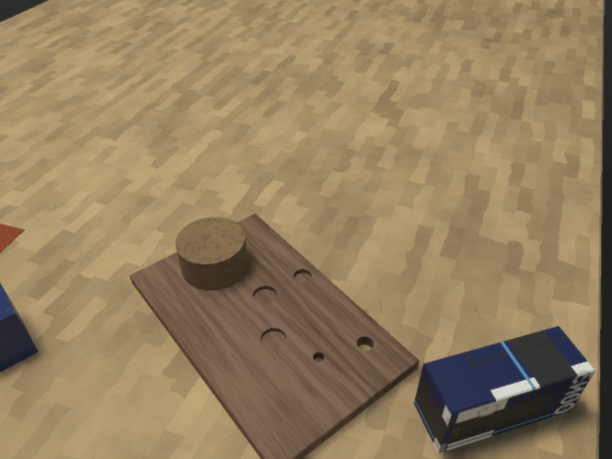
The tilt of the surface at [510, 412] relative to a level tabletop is 90 deg.
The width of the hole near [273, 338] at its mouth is 0.015 metres.
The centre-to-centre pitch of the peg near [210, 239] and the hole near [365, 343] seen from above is 0.117 metres.
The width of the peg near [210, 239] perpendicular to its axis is 0.045 metres.
